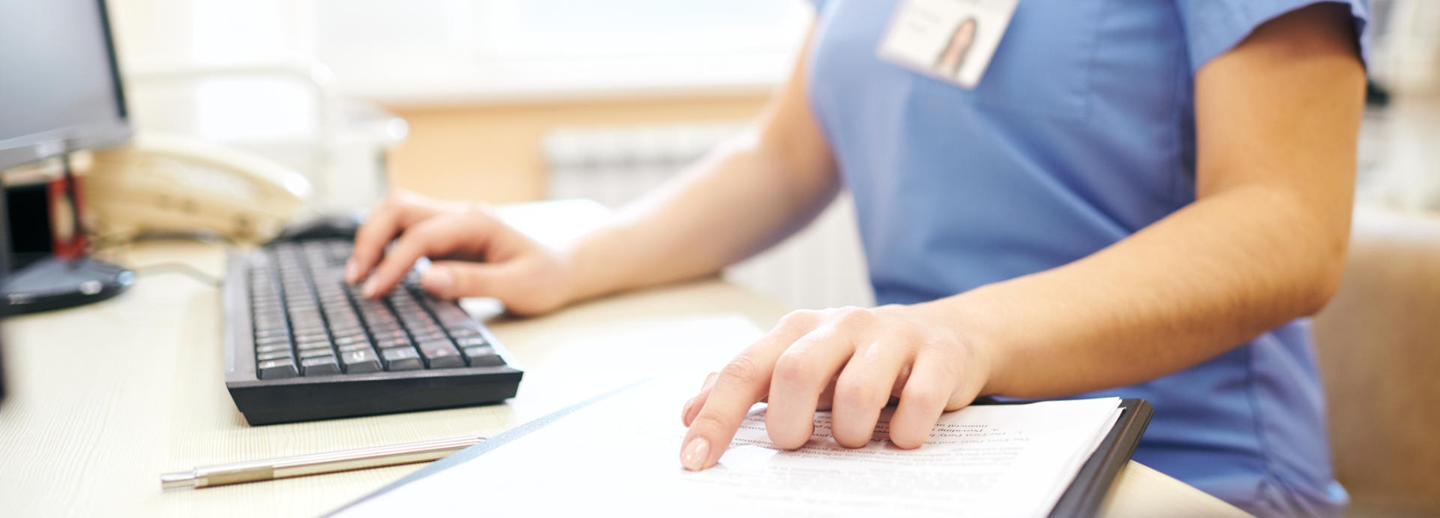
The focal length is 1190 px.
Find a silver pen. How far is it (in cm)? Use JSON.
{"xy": [316, 462], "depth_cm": 48.3}
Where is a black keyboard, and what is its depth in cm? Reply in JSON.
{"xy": [349, 341], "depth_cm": 58.8}
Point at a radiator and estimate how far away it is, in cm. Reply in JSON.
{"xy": [682, 145], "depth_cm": 204.5}
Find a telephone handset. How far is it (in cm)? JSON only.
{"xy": [190, 191], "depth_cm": 103.2}
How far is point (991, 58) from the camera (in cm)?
73.1
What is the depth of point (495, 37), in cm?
205.7
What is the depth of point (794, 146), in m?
0.940
